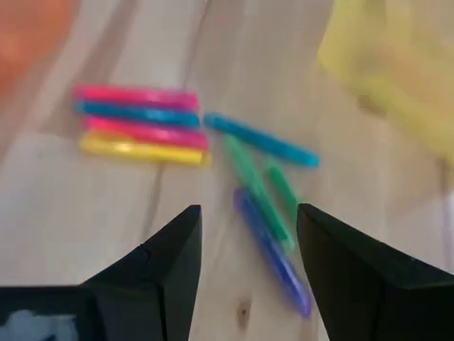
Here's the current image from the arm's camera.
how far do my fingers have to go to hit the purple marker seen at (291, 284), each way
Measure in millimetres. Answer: 31 millimeters right / 81 millimeters down / 59 millimeters forward
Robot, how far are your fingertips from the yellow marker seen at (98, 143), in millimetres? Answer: 141 millimeters
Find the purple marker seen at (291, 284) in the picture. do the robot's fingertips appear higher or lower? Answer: higher
